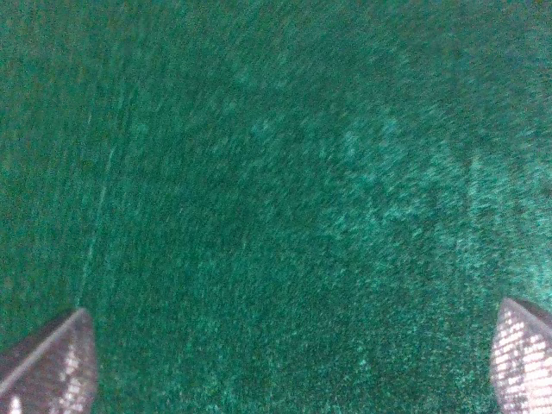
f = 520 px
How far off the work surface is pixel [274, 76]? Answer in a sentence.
Its height is 0.0 centimeters.

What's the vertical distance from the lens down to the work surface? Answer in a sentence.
The camera is at 39.7 centimeters.

